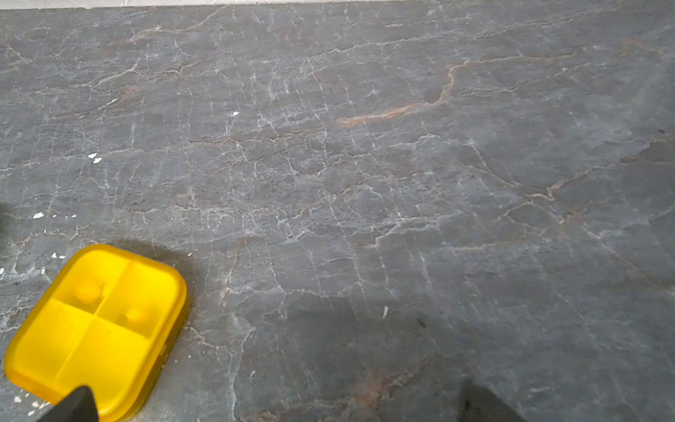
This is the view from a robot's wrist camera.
nearer the camera, point (223, 23) or point (202, 337)	point (202, 337)
point (217, 8) camera range (cm)	38.1
distance camera to point (376, 282) (cm)	21.1
